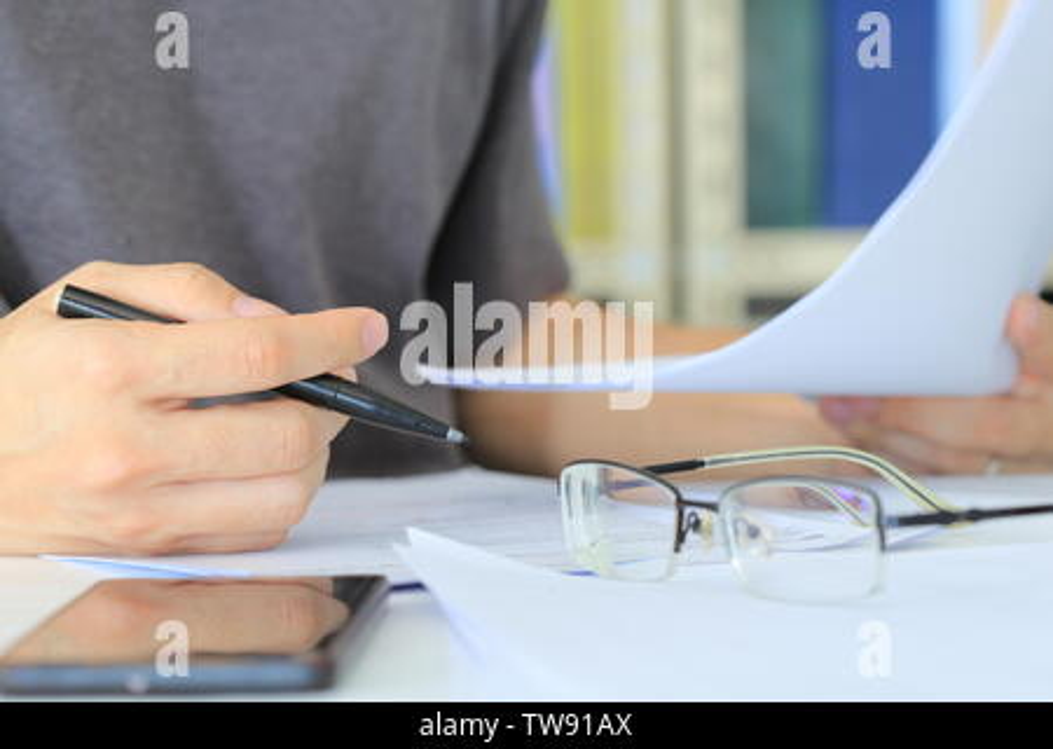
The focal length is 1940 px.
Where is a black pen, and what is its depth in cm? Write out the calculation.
Location: (298, 389)
Endpoints: (64, 296), (466, 441)
Size in the image = √((466 - 64)² + (441 - 296)²) = 427 px
Real size ≈ 13.3 cm
Distance from the camera = focal length × real size / size in the image = 1940 × 13.3 / 427 = 60.4 cm
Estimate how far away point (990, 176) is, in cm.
60.2
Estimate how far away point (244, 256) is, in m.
0.889
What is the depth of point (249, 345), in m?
0.577
